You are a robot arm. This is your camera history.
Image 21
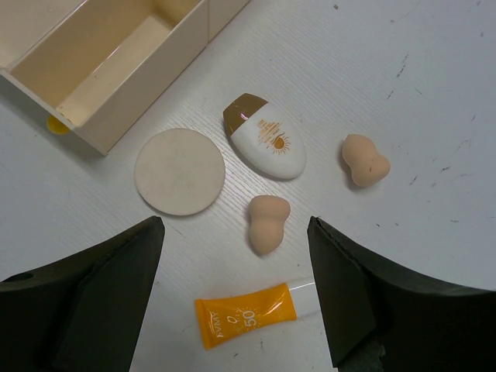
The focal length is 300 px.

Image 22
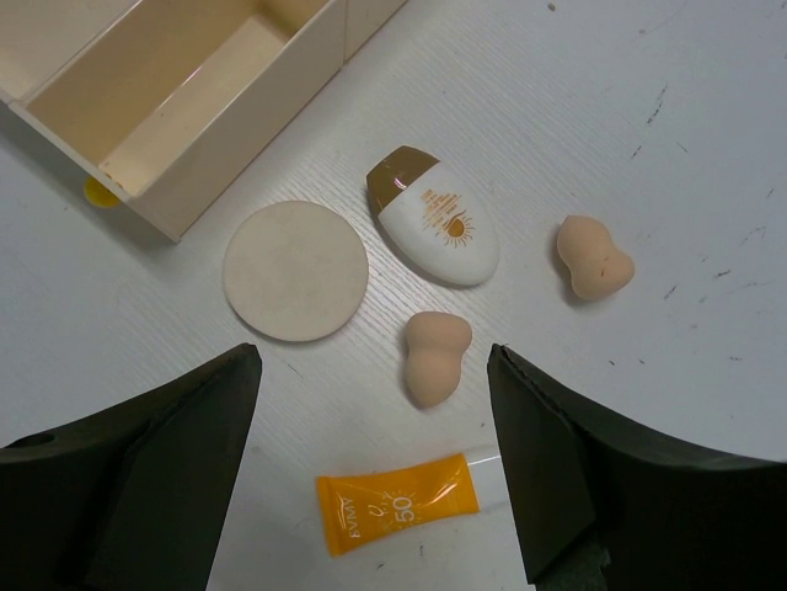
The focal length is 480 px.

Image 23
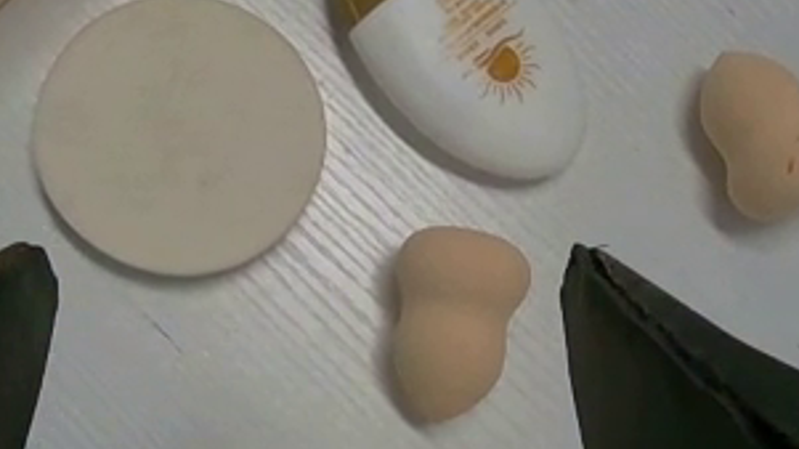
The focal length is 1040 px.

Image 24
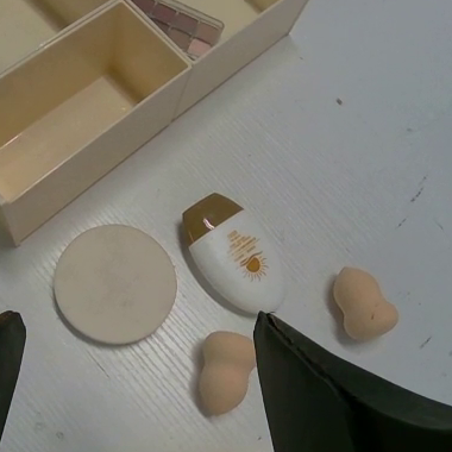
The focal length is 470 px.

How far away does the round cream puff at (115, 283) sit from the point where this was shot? about 335 millimeters
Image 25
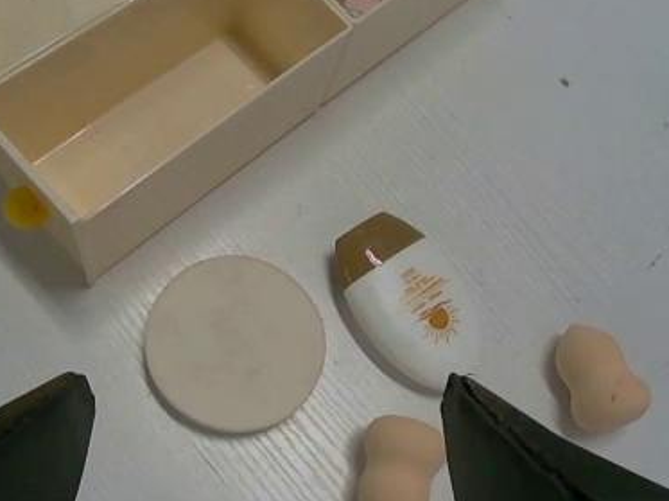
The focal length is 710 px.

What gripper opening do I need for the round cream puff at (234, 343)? about 87 millimeters
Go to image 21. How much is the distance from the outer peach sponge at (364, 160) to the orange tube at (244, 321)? about 191 millimeters
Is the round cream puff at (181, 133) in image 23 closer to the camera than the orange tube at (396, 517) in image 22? nope
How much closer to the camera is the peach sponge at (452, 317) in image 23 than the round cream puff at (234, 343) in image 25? 46 millimeters
